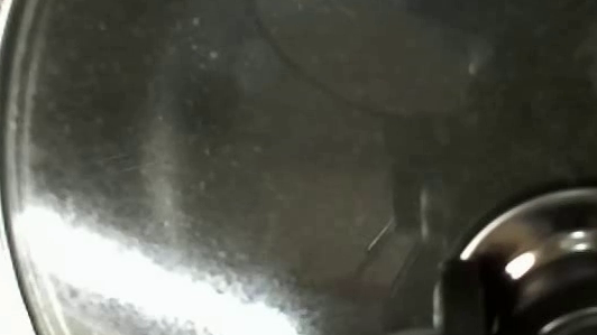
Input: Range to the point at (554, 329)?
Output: About 5.6 inches.
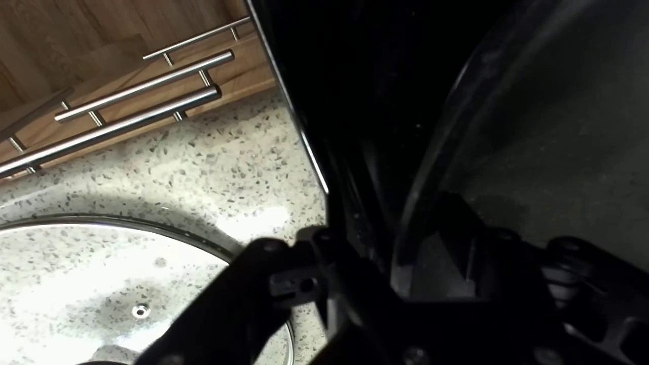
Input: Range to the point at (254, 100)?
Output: About 8.3 inches.
